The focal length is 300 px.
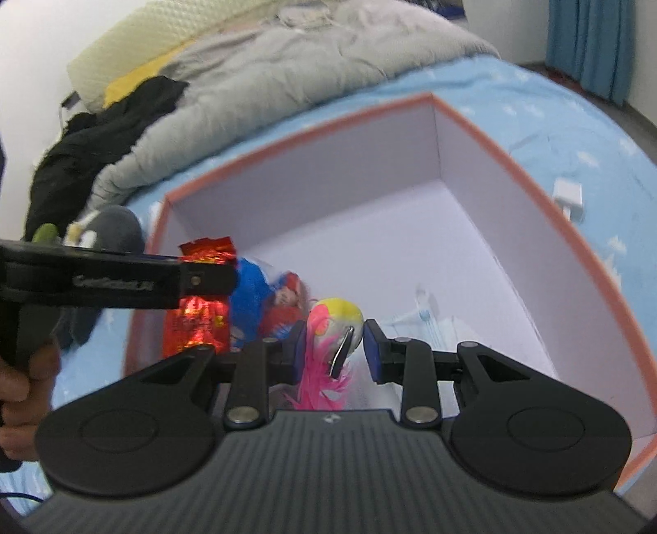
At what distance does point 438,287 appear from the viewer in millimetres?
271

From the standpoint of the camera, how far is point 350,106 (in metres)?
0.504

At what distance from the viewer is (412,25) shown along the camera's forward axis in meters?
0.650

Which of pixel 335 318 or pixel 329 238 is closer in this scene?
pixel 335 318

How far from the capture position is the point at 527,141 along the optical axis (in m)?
0.354

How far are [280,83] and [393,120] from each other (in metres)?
0.311

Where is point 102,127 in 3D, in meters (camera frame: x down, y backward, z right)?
(-0.306, -0.537, -0.561)

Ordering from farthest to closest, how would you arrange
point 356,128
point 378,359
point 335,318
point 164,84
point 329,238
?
point 164,84
point 329,238
point 356,128
point 335,318
point 378,359

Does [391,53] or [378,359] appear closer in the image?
[378,359]

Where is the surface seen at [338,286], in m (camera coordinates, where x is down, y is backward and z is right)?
(0.033, -0.304, 0.004)

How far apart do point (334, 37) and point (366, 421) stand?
2.831 ft

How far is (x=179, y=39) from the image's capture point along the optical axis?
1.245m

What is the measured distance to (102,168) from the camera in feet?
1.679

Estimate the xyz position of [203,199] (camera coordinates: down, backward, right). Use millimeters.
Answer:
(-59, -308, -142)

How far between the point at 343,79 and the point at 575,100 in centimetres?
46.1

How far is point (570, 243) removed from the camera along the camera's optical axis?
0.476 feet

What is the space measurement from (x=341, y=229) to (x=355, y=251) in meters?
0.037

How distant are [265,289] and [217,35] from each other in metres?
0.981

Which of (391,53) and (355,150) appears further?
(391,53)

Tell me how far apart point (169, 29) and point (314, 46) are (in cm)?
126.8

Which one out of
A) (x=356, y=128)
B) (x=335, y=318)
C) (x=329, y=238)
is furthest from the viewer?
(x=329, y=238)

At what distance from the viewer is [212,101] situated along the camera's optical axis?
49.5cm

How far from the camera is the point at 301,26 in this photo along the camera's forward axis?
2.676 feet
